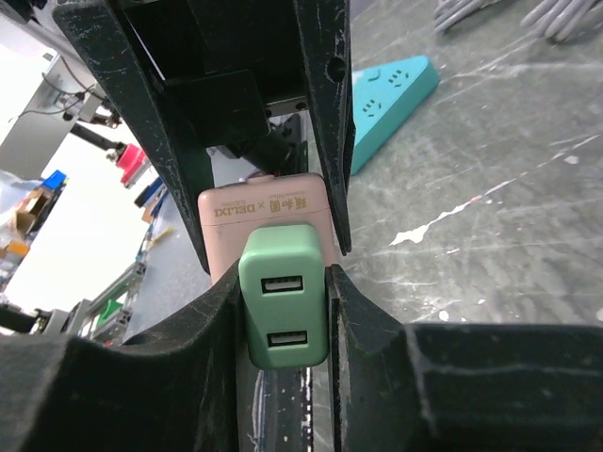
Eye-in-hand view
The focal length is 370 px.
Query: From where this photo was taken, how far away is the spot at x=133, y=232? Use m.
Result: about 2.73 m
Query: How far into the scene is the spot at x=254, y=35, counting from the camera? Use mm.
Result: about 157 mm
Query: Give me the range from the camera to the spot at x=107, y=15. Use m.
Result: about 0.13 m
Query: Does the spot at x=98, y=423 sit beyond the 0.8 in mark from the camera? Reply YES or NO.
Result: YES
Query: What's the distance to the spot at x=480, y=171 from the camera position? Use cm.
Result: about 31 cm
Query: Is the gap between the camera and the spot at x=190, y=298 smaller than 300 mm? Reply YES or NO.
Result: NO
